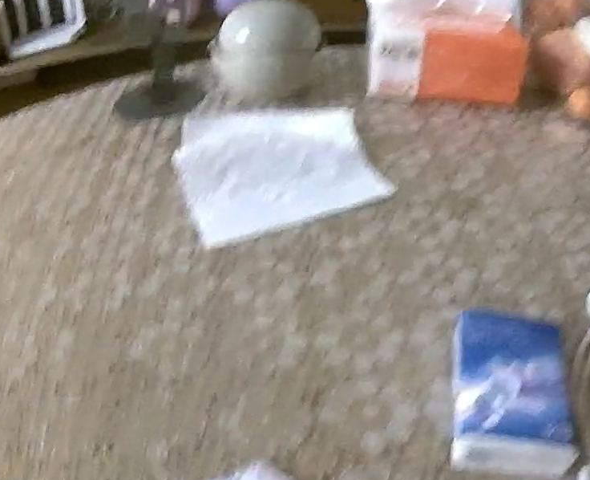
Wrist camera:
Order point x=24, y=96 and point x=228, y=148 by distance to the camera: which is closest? It's point x=228, y=148.
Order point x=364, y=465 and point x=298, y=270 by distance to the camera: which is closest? It's point x=364, y=465.
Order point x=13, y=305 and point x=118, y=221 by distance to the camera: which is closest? It's point x=13, y=305.
